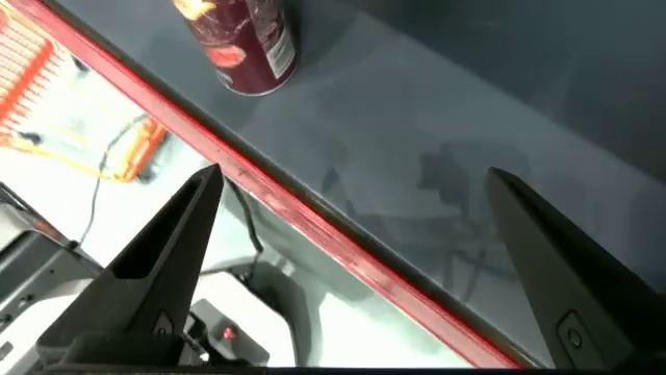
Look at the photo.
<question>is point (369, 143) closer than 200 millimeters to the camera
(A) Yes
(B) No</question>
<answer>B</answer>
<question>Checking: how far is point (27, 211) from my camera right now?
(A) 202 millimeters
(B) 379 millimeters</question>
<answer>B</answer>
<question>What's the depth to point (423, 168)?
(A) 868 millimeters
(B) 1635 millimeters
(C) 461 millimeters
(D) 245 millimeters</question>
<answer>D</answer>
